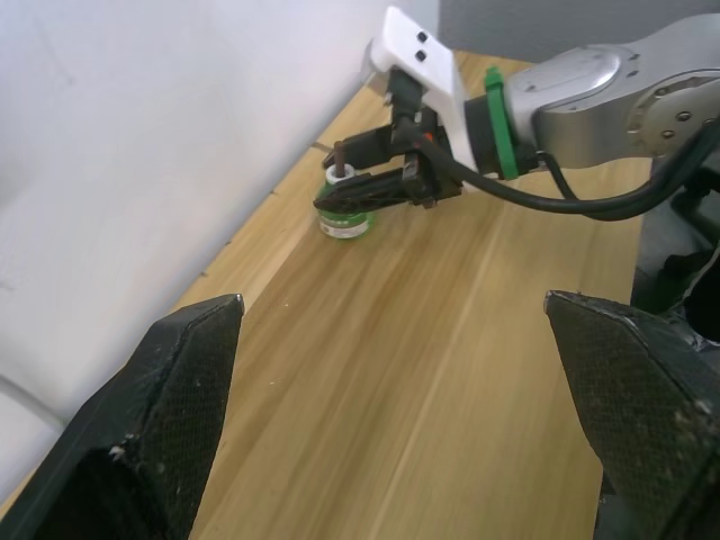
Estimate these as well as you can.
**Question:** how far away is the point at 585,411 from the camera in this shot
Report lengths in centimeters. Answer in JSON.
**Answer:** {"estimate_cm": 8.5}

**Question:** how far away is the wooden table at 450,371 from the camera in this shot
Report lengths in centimeters. Answer in JSON.
**Answer:** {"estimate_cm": 27.3}

**Question:** how far away is the point at 387,461 from the camera in this shot
Report lengths in centimeters. Answer in JSON.
**Answer:** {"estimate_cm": 24.5}

